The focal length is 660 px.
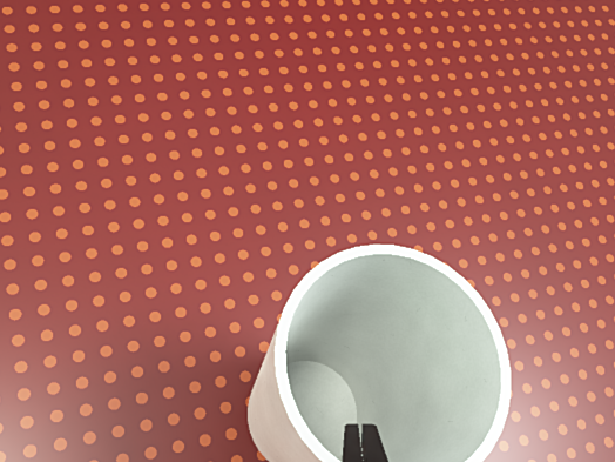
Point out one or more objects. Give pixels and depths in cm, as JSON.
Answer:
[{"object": "cup", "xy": [383, 370], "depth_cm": 26.5}]

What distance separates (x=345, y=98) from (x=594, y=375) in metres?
0.192

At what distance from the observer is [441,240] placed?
0.340m

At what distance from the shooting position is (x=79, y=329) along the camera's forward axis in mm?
278

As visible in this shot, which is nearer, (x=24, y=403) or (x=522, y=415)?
(x=24, y=403)

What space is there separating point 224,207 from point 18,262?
0.309ft

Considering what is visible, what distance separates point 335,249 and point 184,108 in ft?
0.338

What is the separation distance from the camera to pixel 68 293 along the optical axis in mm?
283

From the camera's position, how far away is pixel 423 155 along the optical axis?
14.11 inches

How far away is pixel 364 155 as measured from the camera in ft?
1.144

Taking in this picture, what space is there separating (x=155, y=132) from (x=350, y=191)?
0.101 meters

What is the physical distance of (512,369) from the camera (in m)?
0.322

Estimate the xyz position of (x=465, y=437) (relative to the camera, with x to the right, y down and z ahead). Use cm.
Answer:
(4.8, 6.2, 20.0)

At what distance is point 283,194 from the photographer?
1.074ft

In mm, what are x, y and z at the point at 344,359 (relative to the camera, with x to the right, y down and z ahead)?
(16, 54, 282)

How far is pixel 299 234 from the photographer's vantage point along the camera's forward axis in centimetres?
32.1
